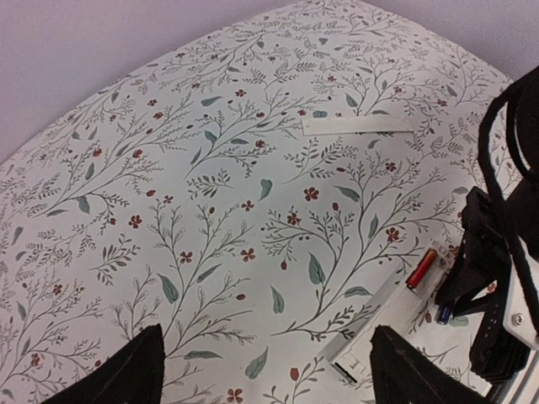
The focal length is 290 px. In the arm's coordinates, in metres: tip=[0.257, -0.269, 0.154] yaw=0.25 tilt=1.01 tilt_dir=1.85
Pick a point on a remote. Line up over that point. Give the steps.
Remote: at (395, 312)
Going straight down, the gripper lands at: (277, 353)
Error right in the image ≈ 0.101 m
Error up in the image ≈ 0.026 m
Image right, in the arm's axes = (cos(yaw), sin(yaw)) = (cos(0.25), sin(0.25)) = (0.969, 0.247)
Image up, in the arm's axes = (-sin(yaw), cos(yaw)) = (-0.247, 0.969)
Move = error right × image right + error up × image up = 0.101 × (0.969, 0.247) + 0.026 × (-0.247, 0.969) = (0.091, 0.050) m
New position = tip + move = (0.257, -0.269) + (0.091, 0.050) = (0.348, -0.219) m
Length of the move = √(0.091² + 0.050²) = 0.104 m
Lined up before moving (within 0.02 m)? 0.104 ≥ 0.02, so no
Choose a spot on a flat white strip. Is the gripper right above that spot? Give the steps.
Flat white strip: at (358, 124)
Going straight down, the gripper lands at: (277, 353)
Error right in the image ≈ 0.112 m
Error up in the image ≈ 0.265 m
Image right, in the arm's axes = (cos(yaw), sin(yaw)) = (cos(0.25), sin(0.25)) = (0.969, 0.247)
Image up, in the arm's axes = (-sin(yaw), cos(yaw)) = (-0.247, 0.969)
Move = error right × image right + error up × image up = 0.112 × (0.969, 0.247) + 0.265 × (-0.247, 0.969) = (0.043, 0.284) m
New position = tip + move = (0.257, -0.269) + (0.043, 0.284) = (0.300, 0.015) m
Length of the move = √(0.043² + 0.284²) = 0.287 m
Lined up (within 0.02 m)? 0.287 ≥ 0.02, so no
